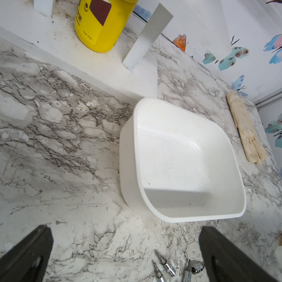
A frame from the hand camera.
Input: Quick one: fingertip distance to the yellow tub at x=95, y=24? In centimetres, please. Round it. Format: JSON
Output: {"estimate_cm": 26}
